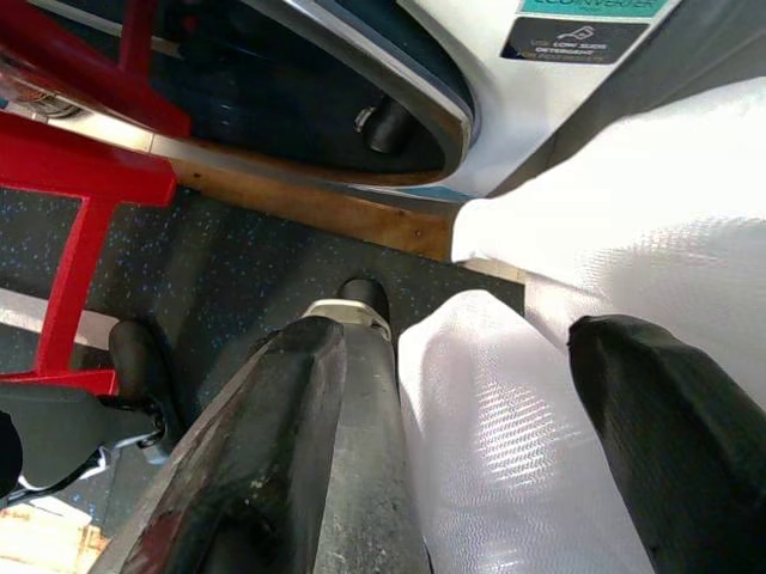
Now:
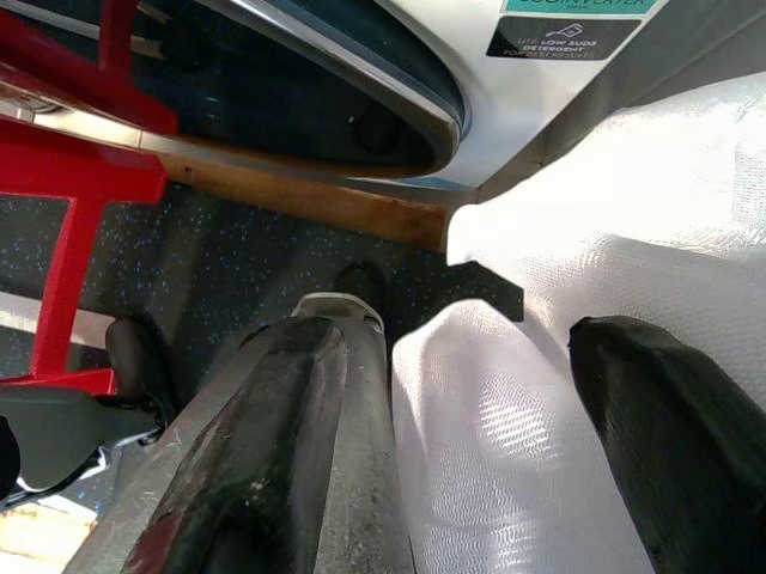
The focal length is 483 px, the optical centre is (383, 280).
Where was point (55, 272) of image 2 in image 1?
[63, 270]
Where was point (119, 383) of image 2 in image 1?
[120, 384]
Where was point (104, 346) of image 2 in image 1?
[107, 347]
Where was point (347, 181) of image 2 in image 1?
[355, 190]
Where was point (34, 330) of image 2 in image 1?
[38, 329]
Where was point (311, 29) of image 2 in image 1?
[336, 21]
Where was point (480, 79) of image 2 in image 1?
[492, 82]
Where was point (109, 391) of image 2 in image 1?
[110, 392]
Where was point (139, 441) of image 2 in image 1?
[138, 443]
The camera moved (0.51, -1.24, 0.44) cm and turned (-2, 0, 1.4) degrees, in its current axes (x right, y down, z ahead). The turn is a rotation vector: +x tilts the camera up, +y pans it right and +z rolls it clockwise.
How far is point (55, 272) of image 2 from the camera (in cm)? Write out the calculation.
Match in image 1: (63, 270)
Lens distortion: small
With the camera's turn undone = (63, 270) rotated by (2, 0, -1.4) degrees = (62, 261)
Shift in y = 261 - 272 = -11 px
Pixels from centre = 261 - 280 = -19 px
Depth = (focal length * move down - pixels from centre * move ahead) / shift = (483 * (-1.24) - (-19) * 0.44) / (-11) = (-598.92 - (-8.36)) / (-11) = -590.56 / (-11) = 53.7 cm
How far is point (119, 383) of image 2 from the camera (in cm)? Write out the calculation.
Match in image 1: (120, 384)
Lens distortion: small
With the camera's turn undone = (120, 384) rotated by (2, 0, -1.4) degrees = (124, 373)
Shift in y = 373 - 383 = -10 px
Pixels from centre = 373 - 280 = 93 px
Depth = (focal length * move down - pixels from centre * move ahead) / shift = (483 * (-1.24) - 93 * 0.44) / (-10) = (-598.92 - 40.92) / (-10) = -639.84 / (-10) = 64.0 cm
